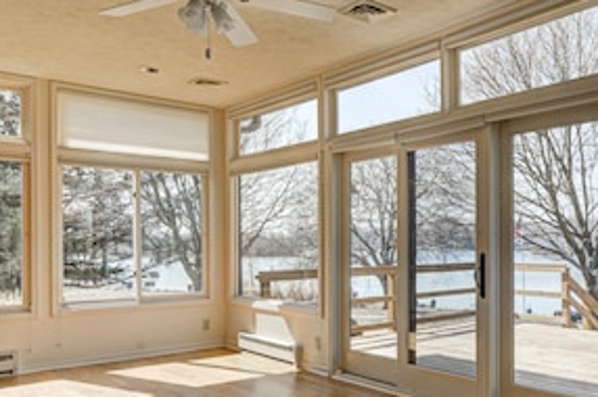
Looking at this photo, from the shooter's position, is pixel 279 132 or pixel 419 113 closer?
pixel 419 113

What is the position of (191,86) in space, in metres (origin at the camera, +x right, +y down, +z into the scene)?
(-1.04, -1.14, 6.83)

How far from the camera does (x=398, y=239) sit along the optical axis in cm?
503

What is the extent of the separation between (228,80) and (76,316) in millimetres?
2893

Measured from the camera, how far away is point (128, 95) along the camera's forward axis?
7.26 metres

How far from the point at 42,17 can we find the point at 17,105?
2.10 metres

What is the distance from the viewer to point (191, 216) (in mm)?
7638

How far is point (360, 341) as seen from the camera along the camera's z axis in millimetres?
5478

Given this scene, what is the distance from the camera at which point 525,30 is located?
4.10 meters

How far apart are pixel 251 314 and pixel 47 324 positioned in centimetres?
198

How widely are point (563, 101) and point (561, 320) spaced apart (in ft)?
4.73

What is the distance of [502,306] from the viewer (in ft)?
13.4

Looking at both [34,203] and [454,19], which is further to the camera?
[34,203]

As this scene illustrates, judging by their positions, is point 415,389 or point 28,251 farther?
point 28,251

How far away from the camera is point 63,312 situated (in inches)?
267

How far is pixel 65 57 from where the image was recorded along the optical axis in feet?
19.6

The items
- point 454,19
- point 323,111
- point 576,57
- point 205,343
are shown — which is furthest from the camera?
point 205,343

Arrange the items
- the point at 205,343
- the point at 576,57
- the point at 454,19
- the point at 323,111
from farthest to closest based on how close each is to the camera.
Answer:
the point at 205,343, the point at 323,111, the point at 454,19, the point at 576,57

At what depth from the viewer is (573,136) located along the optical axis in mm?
3728

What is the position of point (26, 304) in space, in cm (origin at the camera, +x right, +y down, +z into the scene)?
(-260, 108, 670)

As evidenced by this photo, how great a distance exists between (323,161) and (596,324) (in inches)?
125

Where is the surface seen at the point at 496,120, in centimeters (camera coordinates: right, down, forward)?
(140, -56, 414)

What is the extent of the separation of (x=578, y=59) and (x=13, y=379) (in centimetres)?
572
